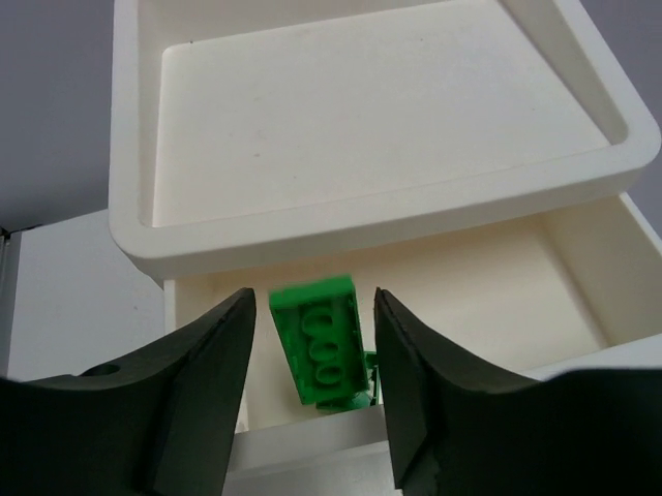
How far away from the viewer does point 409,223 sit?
18.7 centimetres
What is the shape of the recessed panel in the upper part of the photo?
Roughly rectangular, with rounded corners
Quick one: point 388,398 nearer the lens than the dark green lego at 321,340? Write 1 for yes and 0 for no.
1
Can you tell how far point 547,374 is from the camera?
16.4 centimetres
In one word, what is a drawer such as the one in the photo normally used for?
Storage
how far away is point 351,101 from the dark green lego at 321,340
14.6 centimetres
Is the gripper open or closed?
The gripper is open.
